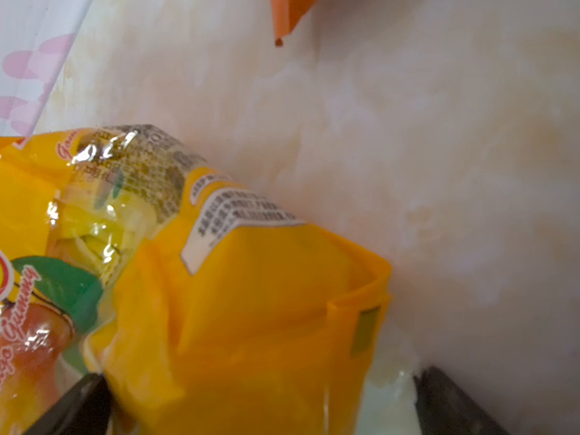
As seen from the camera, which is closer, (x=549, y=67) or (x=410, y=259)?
(x=549, y=67)

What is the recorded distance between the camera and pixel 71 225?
112 mm

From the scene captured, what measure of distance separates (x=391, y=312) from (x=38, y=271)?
11.7 cm

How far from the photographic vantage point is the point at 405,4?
94mm

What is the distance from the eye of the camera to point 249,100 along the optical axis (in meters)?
0.130

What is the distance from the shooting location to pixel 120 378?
0.075 metres

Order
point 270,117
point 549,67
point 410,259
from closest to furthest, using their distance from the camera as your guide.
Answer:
point 549,67, point 410,259, point 270,117

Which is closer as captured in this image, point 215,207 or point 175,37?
point 215,207

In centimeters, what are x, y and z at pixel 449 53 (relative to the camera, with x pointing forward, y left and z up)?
(9.0, -4.0, 3.9)

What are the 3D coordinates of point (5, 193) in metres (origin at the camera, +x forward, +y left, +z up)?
(0.110, 0.096, 0.008)

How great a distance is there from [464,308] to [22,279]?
0.458ft

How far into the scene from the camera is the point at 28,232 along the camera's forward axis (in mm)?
113

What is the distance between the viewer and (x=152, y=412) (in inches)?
2.65

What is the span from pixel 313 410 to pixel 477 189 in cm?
6.2

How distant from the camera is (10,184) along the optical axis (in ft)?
0.358

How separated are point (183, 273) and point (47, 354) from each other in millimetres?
83

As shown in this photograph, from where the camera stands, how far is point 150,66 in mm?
166

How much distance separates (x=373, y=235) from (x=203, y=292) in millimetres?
57

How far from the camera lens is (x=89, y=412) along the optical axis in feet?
0.263

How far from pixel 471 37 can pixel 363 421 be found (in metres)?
0.109

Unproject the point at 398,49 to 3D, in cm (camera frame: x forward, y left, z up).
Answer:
(9.7, -2.9, 4.4)

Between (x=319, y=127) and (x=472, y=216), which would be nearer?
(x=472, y=216)

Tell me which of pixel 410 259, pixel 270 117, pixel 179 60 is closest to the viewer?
pixel 410 259
